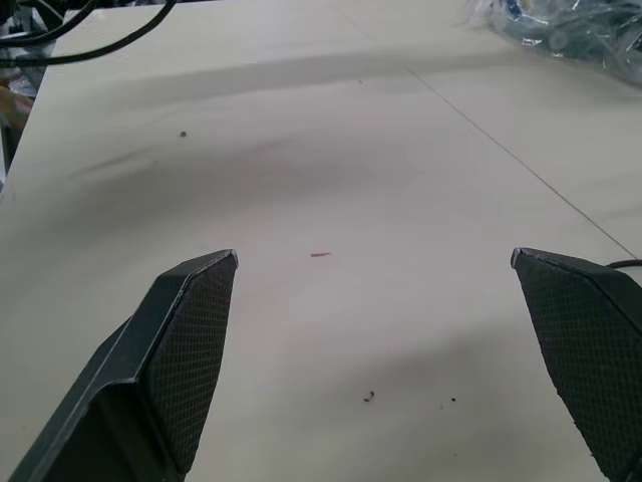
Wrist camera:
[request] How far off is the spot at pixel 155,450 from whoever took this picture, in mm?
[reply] 64 mm
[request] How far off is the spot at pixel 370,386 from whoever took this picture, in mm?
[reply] 165 mm
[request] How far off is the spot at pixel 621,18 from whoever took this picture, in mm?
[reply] 439 mm
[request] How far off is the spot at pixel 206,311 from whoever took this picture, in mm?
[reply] 80 mm
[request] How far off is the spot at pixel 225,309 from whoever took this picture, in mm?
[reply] 94 mm
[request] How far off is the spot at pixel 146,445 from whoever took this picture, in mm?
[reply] 62 mm
